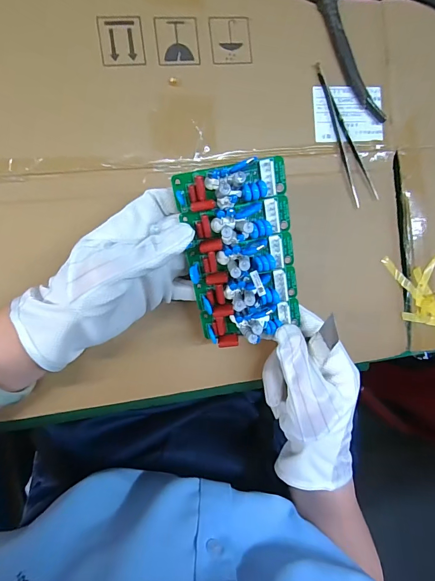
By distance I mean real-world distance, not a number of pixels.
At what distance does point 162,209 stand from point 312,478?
0.789ft

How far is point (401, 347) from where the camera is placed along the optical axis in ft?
1.145

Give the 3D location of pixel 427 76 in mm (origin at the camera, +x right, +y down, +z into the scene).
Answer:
(205, -209, 339)

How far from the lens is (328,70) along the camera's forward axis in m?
0.319

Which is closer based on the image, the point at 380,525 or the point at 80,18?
the point at 80,18

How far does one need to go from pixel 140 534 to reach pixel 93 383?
12.0 cm

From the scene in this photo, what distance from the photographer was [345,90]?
32.3 centimetres

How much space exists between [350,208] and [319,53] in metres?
0.142

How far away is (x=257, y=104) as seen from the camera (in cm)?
31.5

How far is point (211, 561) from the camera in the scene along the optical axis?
253 mm

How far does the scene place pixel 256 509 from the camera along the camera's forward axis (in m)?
0.310

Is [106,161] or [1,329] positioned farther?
[106,161]

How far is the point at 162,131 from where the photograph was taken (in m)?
0.301

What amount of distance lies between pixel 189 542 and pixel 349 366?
7.03 inches

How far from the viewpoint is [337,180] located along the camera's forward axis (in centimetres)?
33.1

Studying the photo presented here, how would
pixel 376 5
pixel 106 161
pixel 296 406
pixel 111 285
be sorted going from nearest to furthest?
1. pixel 111 285
2. pixel 296 406
3. pixel 106 161
4. pixel 376 5

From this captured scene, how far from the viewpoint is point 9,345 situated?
23.6 centimetres

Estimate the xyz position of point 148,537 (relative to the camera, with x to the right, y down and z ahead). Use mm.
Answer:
(-50, 178, 251)

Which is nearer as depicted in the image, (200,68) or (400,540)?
(200,68)

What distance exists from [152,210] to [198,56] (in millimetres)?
157

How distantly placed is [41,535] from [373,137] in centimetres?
41.2

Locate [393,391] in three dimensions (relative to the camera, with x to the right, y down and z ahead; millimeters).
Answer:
(452, 258, 890)

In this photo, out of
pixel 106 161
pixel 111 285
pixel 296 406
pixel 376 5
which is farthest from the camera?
pixel 376 5
